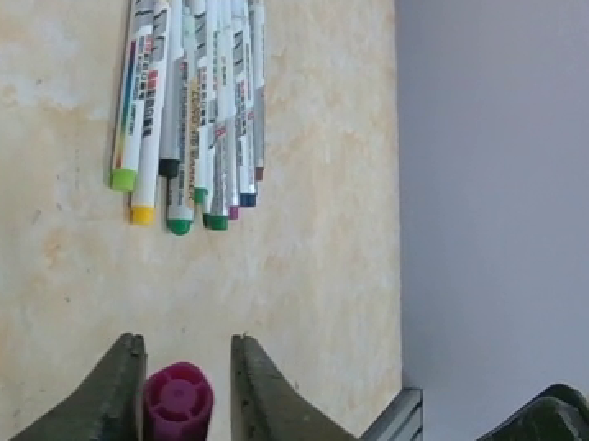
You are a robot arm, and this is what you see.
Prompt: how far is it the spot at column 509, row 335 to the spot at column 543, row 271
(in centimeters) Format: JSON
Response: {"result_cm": 7.6}

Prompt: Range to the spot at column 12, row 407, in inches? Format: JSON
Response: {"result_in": 9.3}

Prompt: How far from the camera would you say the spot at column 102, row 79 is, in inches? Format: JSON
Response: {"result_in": 11.4}

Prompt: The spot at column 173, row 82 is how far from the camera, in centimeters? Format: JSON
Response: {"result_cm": 32.5}

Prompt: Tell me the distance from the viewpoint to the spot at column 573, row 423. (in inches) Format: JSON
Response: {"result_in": 7.4}

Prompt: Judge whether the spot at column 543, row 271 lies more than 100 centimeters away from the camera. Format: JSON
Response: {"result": false}

